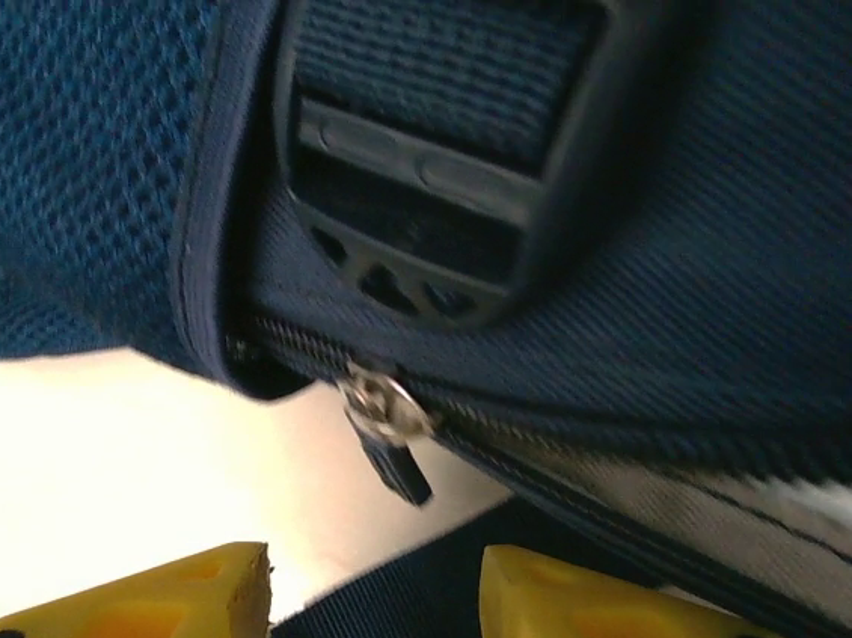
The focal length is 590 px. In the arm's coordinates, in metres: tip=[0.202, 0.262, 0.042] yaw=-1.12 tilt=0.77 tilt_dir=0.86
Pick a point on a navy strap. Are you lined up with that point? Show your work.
Navy strap: pixel (385, 626)
Spot straight below the gripper: (423, 558)
Error right in the picture ≈ -0.007 m
Error up in the picture ≈ -0.013 m
Picture right, in the arm's axes = (cos(yaw), sin(yaw)) = (cos(-1.12), sin(-1.12)) = (0.436, -0.900)
Picture up, in the arm's axes = (-sin(yaw), cos(yaw)) = (0.900, 0.436)
Move = error right × picture right + error up × picture up = -0.007 × (0.436, -0.900) + (-0.013) × (0.900, 0.436) = (-0.015, 0.001) m
Goal = tip + move = (0.202, 0.262) + (-0.015, 0.001) = (0.187, 0.263) m
Distance to move = √((-0.015)² + 0.001²) = 0.015 m
Lined up (within 0.02 m)? 0.015 < 0.02, so yes
